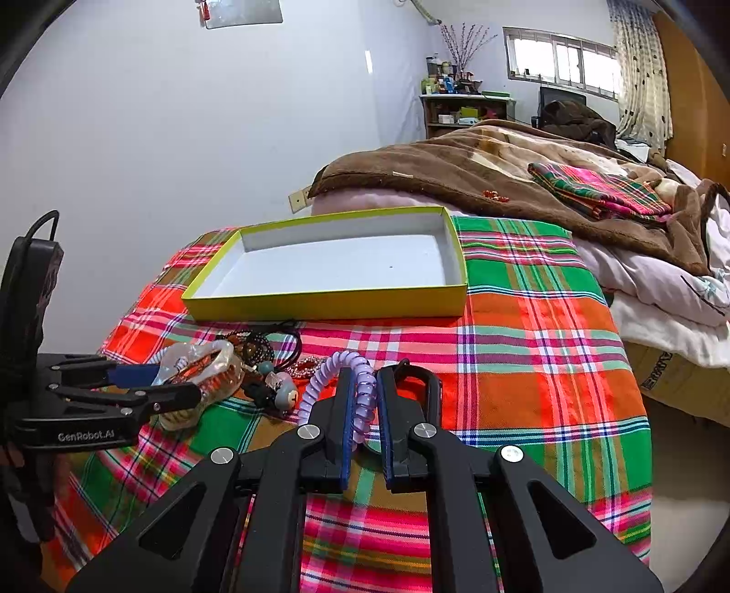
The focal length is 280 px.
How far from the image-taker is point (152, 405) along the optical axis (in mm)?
126

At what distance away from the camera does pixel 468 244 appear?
0.977 ft

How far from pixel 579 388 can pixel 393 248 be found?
0.234 metres

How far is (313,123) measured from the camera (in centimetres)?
112.9

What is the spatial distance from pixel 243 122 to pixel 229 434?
1.127 metres

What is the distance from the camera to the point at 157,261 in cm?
78.2

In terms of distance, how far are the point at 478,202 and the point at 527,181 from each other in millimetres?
267

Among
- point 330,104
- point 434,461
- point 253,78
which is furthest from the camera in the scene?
point 330,104

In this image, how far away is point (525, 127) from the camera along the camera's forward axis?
1183 millimetres

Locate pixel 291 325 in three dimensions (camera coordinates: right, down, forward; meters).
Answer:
(-0.063, 0.017, 0.244)

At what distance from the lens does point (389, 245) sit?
315mm

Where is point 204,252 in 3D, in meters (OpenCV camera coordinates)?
(-0.259, -0.089, 0.403)

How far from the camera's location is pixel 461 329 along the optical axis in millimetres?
207

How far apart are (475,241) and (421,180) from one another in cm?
22.3

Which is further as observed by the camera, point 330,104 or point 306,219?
point 330,104

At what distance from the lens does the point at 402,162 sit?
20.55 inches

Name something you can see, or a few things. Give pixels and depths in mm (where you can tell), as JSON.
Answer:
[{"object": "brown blanket", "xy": [502, 168], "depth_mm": 586}, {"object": "black band", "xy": [429, 388]}, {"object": "purple coil hair tie", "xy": [360, 402]}]
